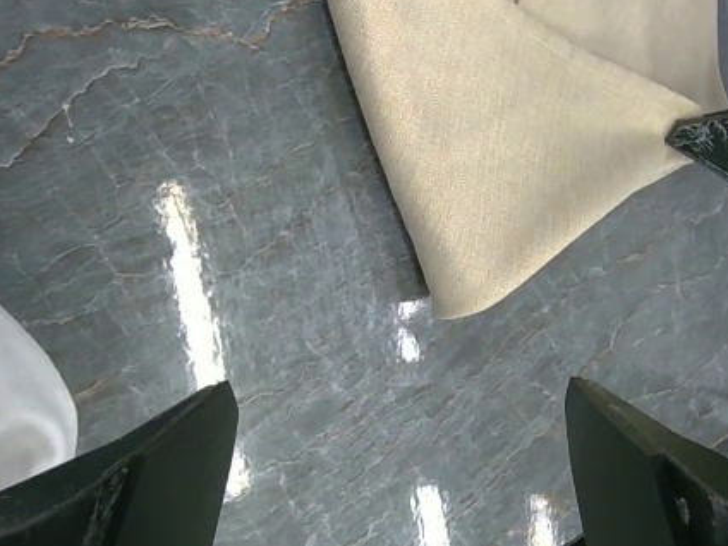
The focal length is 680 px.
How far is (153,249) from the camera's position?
0.766 feet

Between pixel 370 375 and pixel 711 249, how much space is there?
0.269 m

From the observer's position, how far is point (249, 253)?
0.829ft

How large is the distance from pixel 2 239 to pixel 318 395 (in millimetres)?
129

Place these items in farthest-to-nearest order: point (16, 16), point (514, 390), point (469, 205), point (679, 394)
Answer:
point (679, 394) > point (514, 390) > point (469, 205) > point (16, 16)

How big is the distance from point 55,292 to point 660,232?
325mm

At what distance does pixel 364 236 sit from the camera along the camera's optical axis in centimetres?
27.9

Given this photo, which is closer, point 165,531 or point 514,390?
point 165,531

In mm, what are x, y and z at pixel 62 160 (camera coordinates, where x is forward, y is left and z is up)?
(214, 92, 34)

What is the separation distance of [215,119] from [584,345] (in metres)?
0.238

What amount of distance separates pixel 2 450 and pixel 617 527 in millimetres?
157

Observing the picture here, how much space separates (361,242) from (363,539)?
0.137 meters

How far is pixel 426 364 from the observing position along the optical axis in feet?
1.009

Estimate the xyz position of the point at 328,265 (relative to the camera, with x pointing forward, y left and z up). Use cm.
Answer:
(27.2, 1.4, 0.3)

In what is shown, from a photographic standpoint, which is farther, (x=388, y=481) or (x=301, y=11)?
(x=388, y=481)

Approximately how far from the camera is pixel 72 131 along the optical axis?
0.705 feet

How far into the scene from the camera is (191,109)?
0.234 m

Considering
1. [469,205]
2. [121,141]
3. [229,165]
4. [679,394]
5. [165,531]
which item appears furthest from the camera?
[679,394]

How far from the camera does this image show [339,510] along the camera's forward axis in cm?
29.3

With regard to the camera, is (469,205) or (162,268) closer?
(162,268)

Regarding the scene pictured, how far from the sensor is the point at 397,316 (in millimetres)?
294

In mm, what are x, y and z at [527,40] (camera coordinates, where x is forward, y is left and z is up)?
(296, -72, 101)

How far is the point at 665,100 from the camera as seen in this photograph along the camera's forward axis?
335 mm
